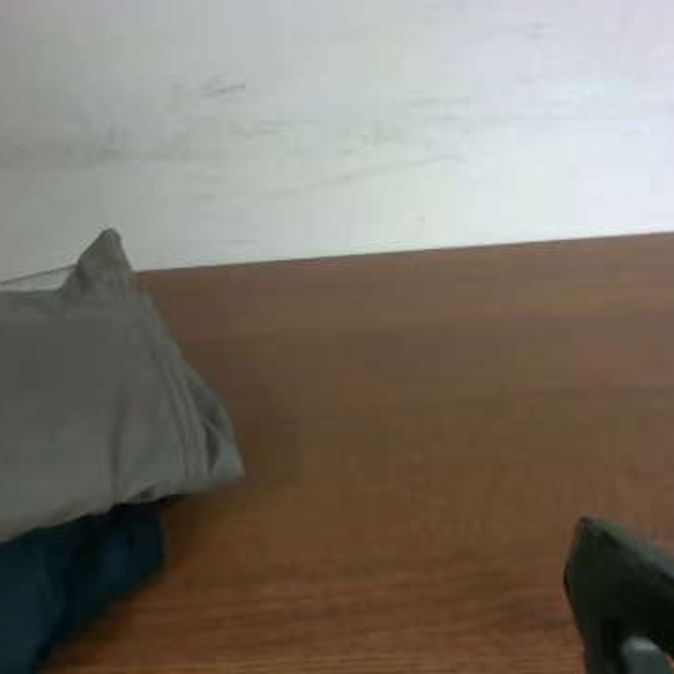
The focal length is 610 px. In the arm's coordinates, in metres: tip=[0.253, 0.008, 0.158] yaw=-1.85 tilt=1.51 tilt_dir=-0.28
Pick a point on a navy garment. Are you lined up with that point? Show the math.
Navy garment: at (57, 573)
Where the gripper would land if lowered vertically: below the image
Gap right in the image ≈ -0.099 m
Gap up in the image ≈ 0.104 m
Image right, in the arm's axes = (cos(yaw), sin(yaw)) = (cos(-1.85), sin(-1.85)) = (-0.276, -0.961)
Image up, in the arm's axes = (-sin(yaw), cos(yaw)) = (0.961, -0.276)
Move = gap right × image right + gap up × image up = -0.099 × (-0.276, -0.961) + 0.104 × (0.961, -0.276) = (0.127, 0.066) m
New position = tip + move = (0.253, 0.008) + (0.127, 0.066) = (0.380, 0.074) m
Length of the move = √(0.127² + 0.066²) = 0.143 m
Lined up (within 0.02 m)? 0.143 ≥ 0.02, so no
